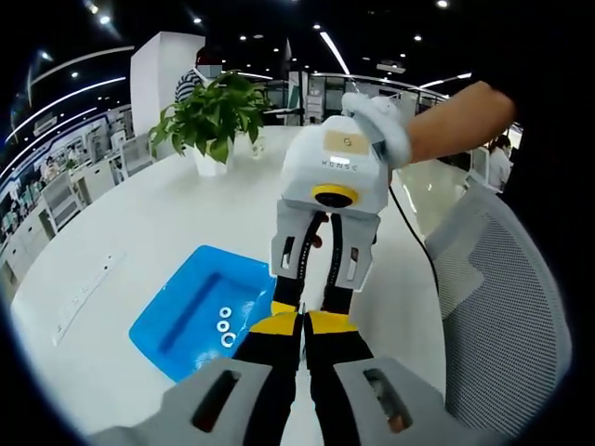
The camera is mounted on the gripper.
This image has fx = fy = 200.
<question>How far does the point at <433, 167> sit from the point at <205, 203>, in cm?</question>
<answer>472.3 cm</answer>
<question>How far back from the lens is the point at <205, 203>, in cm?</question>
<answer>44.9 cm</answer>
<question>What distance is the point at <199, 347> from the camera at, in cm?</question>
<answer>17.4 cm</answer>
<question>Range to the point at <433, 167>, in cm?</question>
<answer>363.6 cm</answer>
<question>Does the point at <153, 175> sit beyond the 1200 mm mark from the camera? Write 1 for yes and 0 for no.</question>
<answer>0</answer>
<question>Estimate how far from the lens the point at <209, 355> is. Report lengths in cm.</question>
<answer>16.7 cm</answer>
